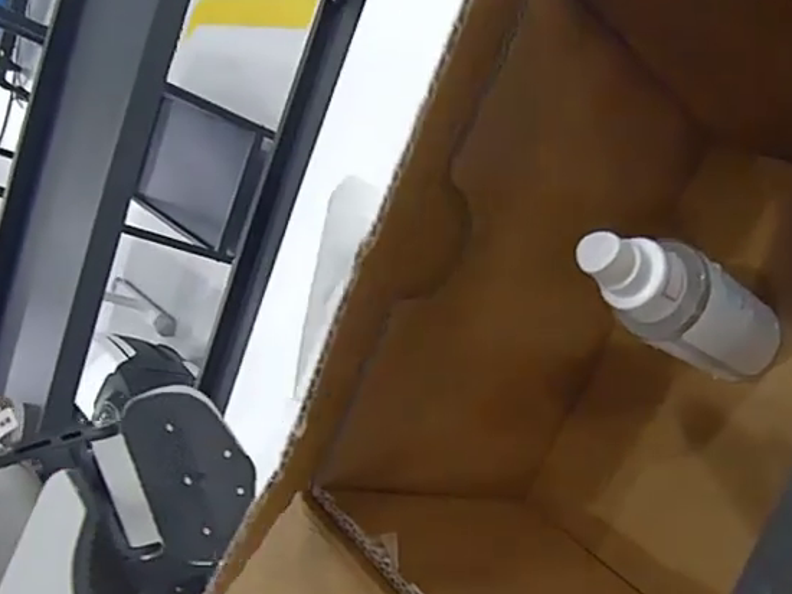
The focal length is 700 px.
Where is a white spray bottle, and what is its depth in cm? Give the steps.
Location: (681, 309)
Edge pixels: (645, 342), (708, 258)
Size in pixels = sqrt((708 - 645)^2 + (342 - 258)^2) = 105 px
True size: about 4.0 cm
Depth = focal length * true size / size in pixels = 700 * 4.0 / 105 = 26.7 cm
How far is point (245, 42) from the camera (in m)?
1.891
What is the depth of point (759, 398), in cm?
32.7
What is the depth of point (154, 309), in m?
1.922
